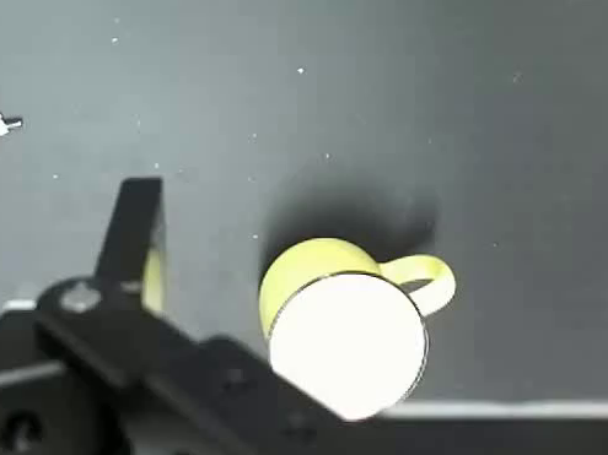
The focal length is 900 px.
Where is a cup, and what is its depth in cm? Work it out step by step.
Location: (339, 308)
Endpoints: (261, 284), (426, 353)
Apparent size = √((426 - 261)² + (353 - 284)²) = 179 px
Real size ≈ 11.3 cm
Depth = focal length × real size / apparent size = 900 × 11.3 / 179 = 56.8 cm
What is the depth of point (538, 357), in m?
0.642
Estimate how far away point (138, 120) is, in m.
0.583
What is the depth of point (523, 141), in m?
0.614
